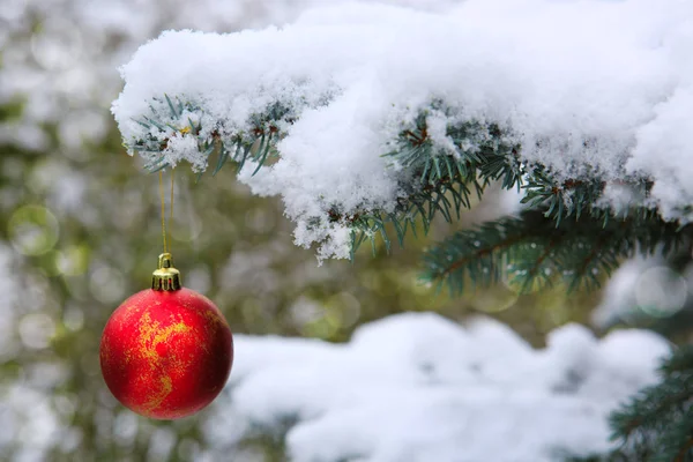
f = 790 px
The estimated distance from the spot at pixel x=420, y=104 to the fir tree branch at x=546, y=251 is 16.1 centimeters.
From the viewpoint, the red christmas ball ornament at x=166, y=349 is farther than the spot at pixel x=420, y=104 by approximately 6.7 centimeters.
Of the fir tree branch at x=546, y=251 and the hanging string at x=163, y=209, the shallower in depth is the hanging string.
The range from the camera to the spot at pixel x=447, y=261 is 42.6 centimeters.
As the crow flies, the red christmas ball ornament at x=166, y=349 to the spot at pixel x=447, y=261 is 15.8 centimeters.
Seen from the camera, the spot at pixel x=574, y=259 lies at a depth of 41.9 centimeters.
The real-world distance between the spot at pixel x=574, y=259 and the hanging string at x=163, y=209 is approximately 21.6 centimeters.
